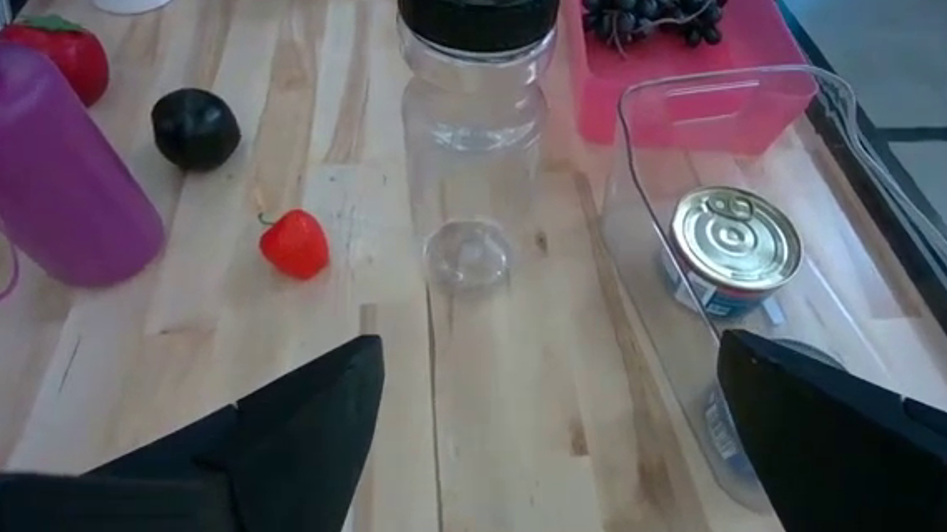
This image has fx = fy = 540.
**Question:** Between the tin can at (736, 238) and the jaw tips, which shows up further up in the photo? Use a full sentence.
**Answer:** The tin can at (736, 238) is further up in the photo.

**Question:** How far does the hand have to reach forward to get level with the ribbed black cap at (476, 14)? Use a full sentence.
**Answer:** Moving straight along its axis, the tool tip reaches the level of the ribbed black cap at (476, 14) after 12.2 centimetres.

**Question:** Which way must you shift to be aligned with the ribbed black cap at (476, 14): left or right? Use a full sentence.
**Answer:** To line up with the ribbed black cap at (476, 14), the gripper must shift left.

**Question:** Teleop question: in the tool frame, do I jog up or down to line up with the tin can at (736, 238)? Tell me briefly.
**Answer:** Move down.

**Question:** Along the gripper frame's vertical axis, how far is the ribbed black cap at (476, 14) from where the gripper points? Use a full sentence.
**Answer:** In the wrist view, the vertical jog that puts the tool tip in line with the ribbed black cap at (476, 14) is 7.4 centimetres up.

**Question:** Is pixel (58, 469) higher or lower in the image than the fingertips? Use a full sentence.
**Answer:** In the image, pixel (58, 469) appears lower than the fingertips.

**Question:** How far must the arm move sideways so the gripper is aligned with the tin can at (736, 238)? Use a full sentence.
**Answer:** Compared with the fingertips, the tin can at (736, 238) sits off to the side by 13.6 centimetres right.

